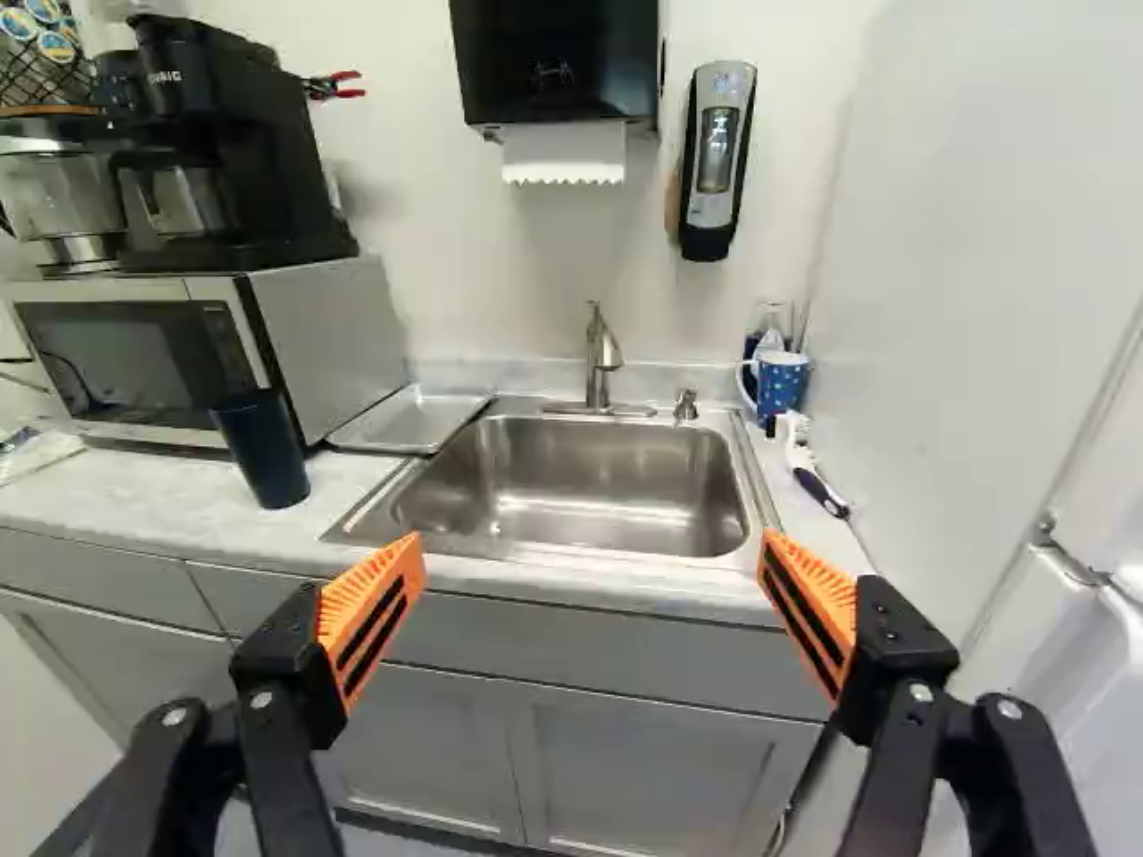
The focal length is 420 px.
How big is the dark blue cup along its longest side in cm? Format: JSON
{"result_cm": 16.7}
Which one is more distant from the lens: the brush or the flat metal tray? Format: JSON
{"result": "flat metal tray"}
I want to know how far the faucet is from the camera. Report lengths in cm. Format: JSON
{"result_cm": 70.7}
